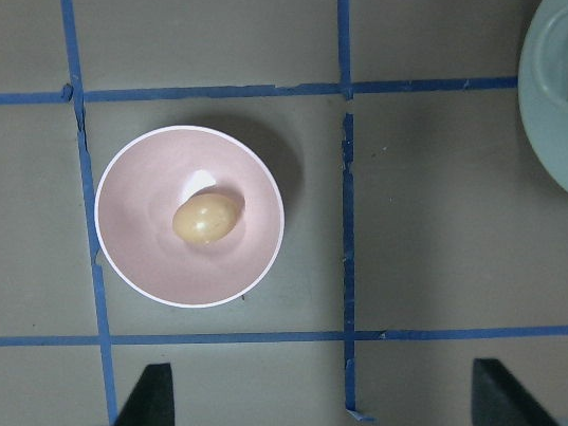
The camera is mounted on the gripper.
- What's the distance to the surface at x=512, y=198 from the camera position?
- 44.8 cm.
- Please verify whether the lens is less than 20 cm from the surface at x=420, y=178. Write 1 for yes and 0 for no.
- 0
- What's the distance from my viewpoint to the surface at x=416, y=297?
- 47.2 cm.
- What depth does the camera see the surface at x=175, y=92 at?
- 43.3 cm.
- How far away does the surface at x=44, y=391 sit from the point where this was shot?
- 50.1 cm.
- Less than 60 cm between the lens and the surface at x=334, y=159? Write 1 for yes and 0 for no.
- 1
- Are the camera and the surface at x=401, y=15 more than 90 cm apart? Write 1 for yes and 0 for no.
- 0
